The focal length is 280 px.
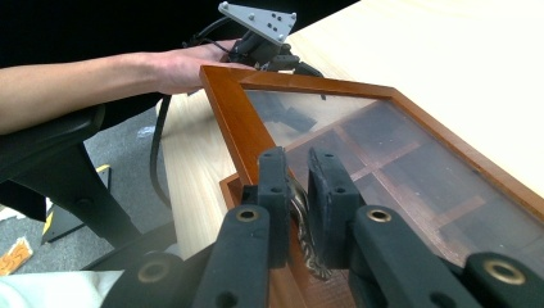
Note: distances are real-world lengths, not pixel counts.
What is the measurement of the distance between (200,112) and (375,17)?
1.121 ft

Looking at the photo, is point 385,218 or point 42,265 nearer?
point 385,218

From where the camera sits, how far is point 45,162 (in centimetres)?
37.7

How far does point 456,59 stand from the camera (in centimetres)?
36.6

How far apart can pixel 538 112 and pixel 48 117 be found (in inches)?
21.95

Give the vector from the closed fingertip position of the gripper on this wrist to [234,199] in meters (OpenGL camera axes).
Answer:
(-0.051, -0.045, -0.203)

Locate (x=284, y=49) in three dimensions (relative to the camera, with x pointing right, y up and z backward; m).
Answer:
(0.018, 0.144, -0.385)

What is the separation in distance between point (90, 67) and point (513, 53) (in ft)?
1.705

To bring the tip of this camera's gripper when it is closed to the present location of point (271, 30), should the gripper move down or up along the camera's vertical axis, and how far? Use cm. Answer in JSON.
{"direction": "up", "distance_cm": 13.6}

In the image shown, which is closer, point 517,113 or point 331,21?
point 517,113

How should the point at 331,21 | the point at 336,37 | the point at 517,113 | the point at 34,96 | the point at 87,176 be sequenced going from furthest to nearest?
the point at 331,21
the point at 336,37
the point at 87,176
the point at 34,96
the point at 517,113

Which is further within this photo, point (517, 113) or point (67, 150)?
point (67, 150)

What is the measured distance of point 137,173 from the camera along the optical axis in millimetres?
1468

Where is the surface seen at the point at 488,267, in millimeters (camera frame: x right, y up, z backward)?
(43, -23, -55)

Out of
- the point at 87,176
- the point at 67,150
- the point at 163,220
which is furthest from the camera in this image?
the point at 163,220

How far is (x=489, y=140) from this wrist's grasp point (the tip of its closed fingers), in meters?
0.273

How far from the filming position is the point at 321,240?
3.32 inches

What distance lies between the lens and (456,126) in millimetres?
303

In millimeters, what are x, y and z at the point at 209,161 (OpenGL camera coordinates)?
(-83, -10, -376)

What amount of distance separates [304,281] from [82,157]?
0.423 metres

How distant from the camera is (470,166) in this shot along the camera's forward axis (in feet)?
0.795

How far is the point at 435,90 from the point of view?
0.343 m

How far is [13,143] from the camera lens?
339 millimetres

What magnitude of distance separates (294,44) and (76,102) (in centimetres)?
35.0

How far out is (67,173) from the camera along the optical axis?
15.89 inches

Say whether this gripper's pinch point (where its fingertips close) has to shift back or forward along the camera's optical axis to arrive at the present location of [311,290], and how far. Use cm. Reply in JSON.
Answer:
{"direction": "back", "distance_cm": 2.3}

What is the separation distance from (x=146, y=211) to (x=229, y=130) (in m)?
1.273
